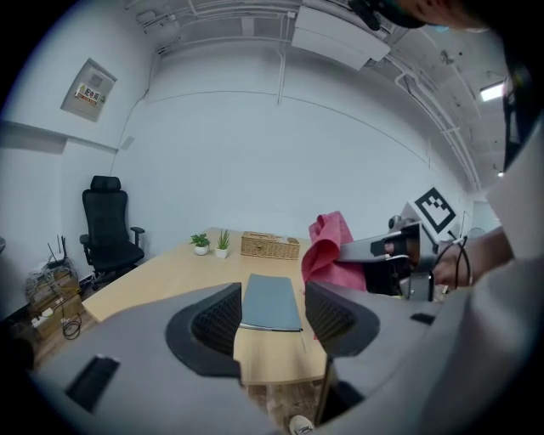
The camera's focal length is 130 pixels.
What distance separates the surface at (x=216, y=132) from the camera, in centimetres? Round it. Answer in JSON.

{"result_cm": 105}

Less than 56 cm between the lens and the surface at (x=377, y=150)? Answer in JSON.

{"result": false}

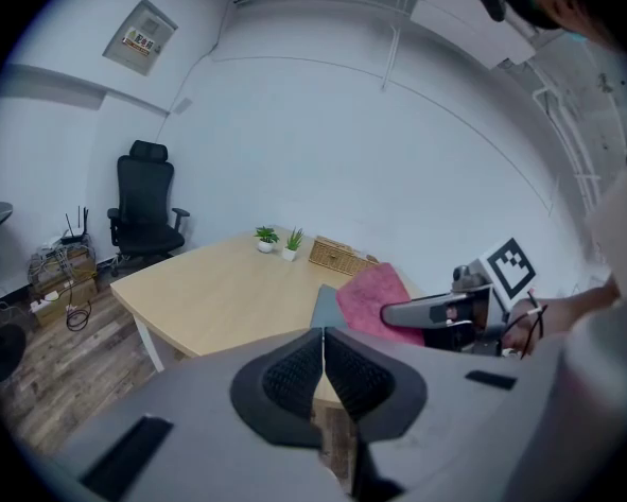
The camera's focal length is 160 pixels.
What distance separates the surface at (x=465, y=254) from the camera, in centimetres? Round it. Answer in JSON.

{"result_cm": 108}

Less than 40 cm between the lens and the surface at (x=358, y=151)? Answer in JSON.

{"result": false}

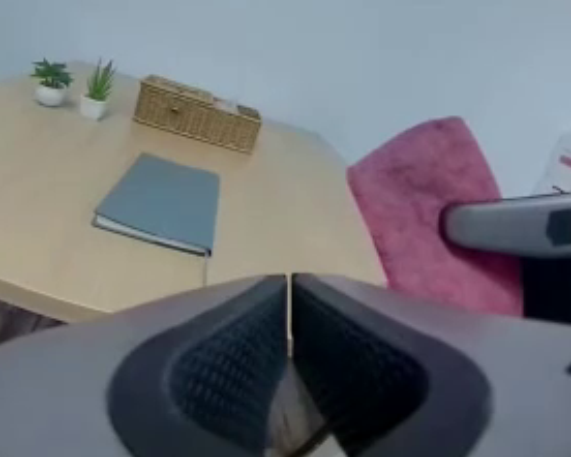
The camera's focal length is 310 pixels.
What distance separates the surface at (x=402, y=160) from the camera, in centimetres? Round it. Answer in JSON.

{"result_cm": 19}

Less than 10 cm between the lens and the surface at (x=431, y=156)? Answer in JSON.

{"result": false}

